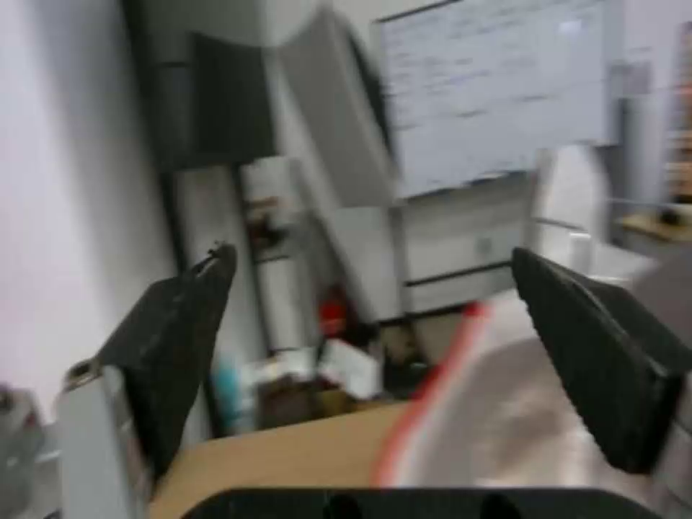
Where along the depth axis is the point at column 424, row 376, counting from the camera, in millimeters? 2126 millimeters
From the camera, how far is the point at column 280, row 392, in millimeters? 1039 millimeters
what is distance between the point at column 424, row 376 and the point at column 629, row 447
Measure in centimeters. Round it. 215 centimeters
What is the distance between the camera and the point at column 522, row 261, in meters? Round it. 0.12 meters
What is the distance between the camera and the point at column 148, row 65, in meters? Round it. 0.68 meters
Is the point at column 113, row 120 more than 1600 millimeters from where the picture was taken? nope
